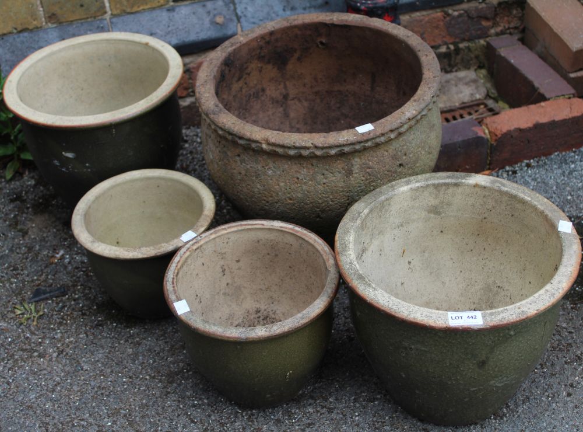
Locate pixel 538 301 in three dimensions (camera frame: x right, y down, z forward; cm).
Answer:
(83, 29, 238)

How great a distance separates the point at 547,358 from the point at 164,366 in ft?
5.55

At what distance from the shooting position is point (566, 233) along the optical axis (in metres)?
2.63

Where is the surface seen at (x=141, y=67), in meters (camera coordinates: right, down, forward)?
(-0.85, -0.84, 4.05)

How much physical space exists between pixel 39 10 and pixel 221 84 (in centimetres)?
143

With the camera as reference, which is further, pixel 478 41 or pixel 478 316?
pixel 478 41

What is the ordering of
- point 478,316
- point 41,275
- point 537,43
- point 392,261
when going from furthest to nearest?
point 537,43 → point 41,275 → point 392,261 → point 478,316

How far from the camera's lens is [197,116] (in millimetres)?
4625

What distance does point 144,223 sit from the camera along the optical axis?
12.0 feet

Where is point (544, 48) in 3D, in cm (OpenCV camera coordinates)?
(157, -104, 441)

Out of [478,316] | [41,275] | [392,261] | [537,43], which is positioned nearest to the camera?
[478,316]

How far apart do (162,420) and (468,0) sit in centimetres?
318

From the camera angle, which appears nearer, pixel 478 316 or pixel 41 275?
pixel 478 316

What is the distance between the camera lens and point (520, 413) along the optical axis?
2.86 metres

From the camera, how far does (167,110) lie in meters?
3.68

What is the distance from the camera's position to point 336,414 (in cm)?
293

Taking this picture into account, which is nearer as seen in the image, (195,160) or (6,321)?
(6,321)

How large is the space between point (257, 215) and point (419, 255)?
2.47 feet

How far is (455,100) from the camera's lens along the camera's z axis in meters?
4.46

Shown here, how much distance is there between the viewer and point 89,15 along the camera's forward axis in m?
4.29

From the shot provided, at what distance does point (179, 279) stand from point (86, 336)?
2.46ft

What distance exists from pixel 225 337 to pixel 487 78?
2847mm

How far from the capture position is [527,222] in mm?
2846
